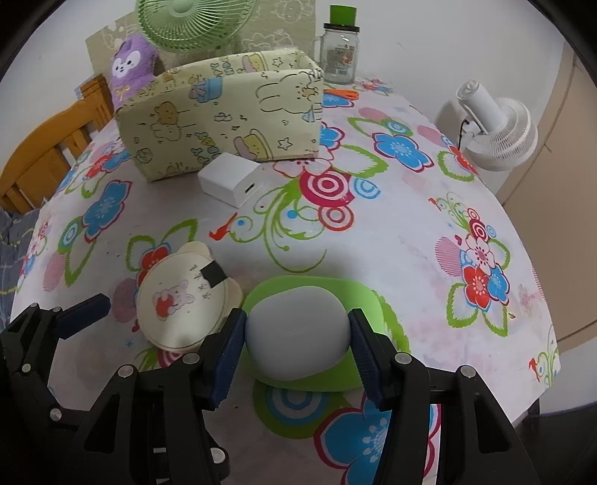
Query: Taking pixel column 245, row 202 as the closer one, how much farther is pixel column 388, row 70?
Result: 254 millimetres
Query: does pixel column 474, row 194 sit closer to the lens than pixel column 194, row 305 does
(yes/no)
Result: No
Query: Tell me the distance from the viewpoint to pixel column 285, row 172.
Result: 215 millimetres
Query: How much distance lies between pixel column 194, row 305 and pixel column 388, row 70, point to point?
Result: 710 millimetres
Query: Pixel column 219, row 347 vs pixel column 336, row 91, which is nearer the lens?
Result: Pixel column 219, row 347
